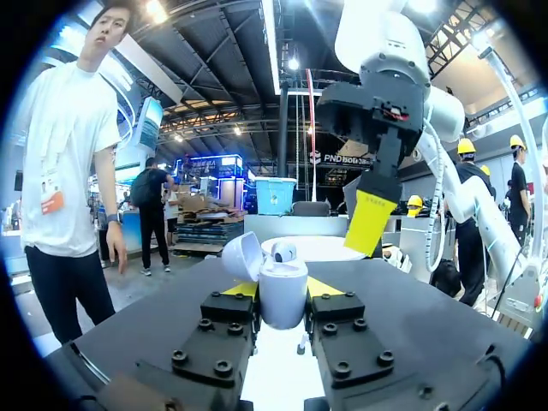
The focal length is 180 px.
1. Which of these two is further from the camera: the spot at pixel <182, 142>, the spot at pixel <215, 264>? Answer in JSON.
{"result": "spot at pixel <182, 142>"}
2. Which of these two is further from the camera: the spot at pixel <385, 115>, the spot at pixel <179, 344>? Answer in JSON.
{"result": "spot at pixel <179, 344>"}
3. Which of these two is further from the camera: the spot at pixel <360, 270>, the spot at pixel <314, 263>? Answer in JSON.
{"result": "spot at pixel <314, 263>"}
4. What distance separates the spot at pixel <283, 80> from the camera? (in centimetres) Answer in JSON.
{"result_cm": 267.4}
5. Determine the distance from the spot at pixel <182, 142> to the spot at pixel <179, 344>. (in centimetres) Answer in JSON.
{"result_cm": 707.6}
